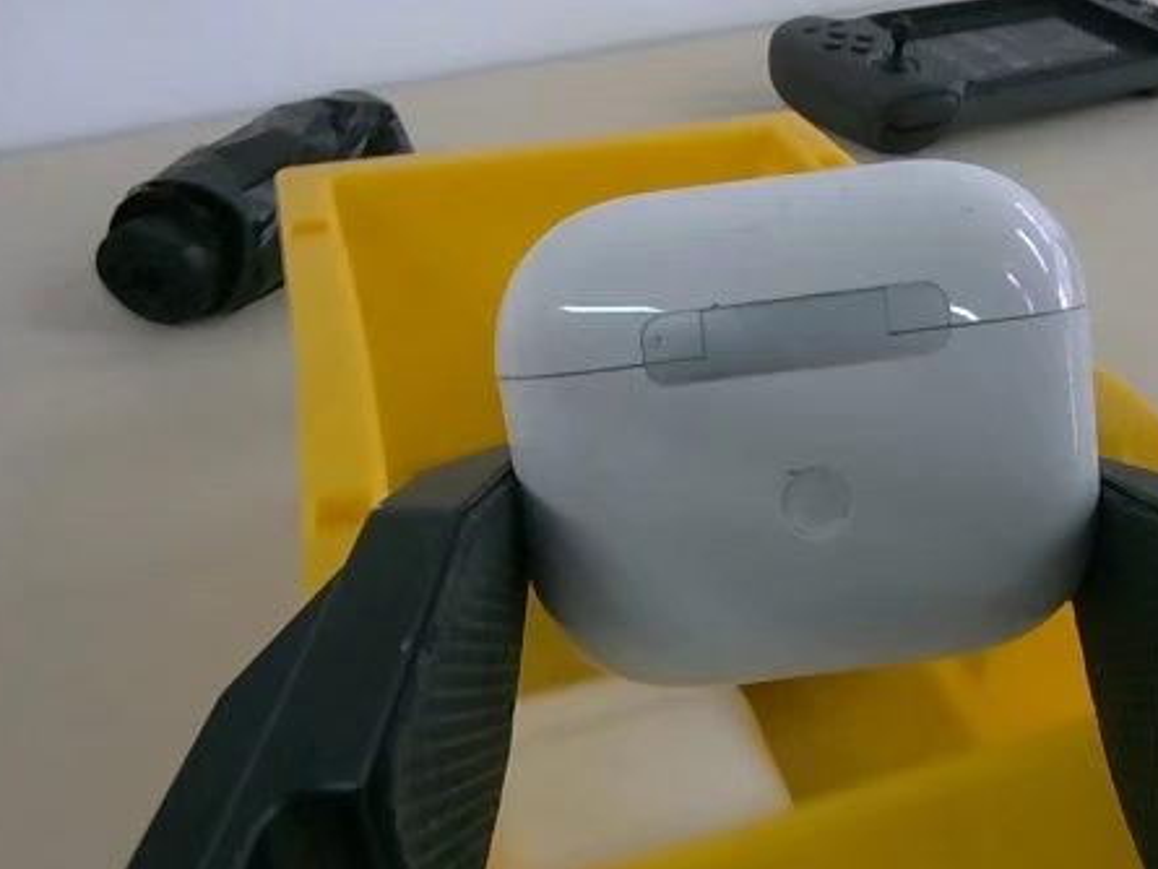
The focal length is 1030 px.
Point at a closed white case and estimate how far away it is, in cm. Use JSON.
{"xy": [797, 412], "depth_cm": 8.7}
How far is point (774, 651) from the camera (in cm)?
9.1
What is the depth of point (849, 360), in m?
0.086
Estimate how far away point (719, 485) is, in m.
0.089
